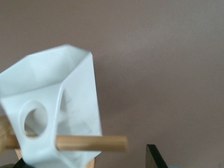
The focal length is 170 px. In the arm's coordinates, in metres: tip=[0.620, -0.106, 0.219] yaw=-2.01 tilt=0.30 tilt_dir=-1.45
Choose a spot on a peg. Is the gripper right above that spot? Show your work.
Peg: pixel (95, 143)
Going straight down, the gripper lands at: (94, 154)
Gap right in the image ≈ -0.011 m
Gap up in the image ≈ 0.026 m
Image right, in the arm's axes = (cos(yaw), sin(yaw)) = (cos(-2.01), sin(-2.01)) = (-0.425, -0.905)
Image up, in the arm's axes = (-sin(yaw), cos(yaw)) = (0.905, -0.425)
Move = gap right × image right + gap up × image up = -0.011 × (-0.425, -0.905) + 0.026 × (0.905, -0.425) = (0.028, -0.001) m
Target = tip + move = (0.620, -0.106) + (0.028, -0.001) = (0.648, -0.107) m
Distance to move = √(0.028² + (-0.001)²) = 0.028 m
Lined up (within 0.02 m)? 0.028 ≥ 0.02, so no
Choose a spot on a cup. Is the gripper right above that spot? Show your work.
Cup: pixel (79, 114)
Going straight down, the gripper lands at: (94, 154)
Gap right in the image ≈ -0.017 m
Gap up in the image ≈ 0.041 m
Image right, in the arm's axes = (cos(yaw), sin(yaw)) = (cos(-2.01), sin(-2.01)) = (-0.425, -0.905)
Image up, in the arm's axes = (-sin(yaw), cos(yaw)) = (0.905, -0.425)
Move = gap right × image right + gap up × image up = -0.017 × (-0.425, -0.905) + 0.041 × (0.905, -0.425) = (0.044, -0.002) m
Target = tip + move = (0.620, -0.106) + (0.044, -0.002) = (0.664, -0.108) m
Distance to move = √(0.044² + (-0.002)²) = 0.044 m
Lined up (within 0.02 m)? 0.044 ≥ 0.02, so no
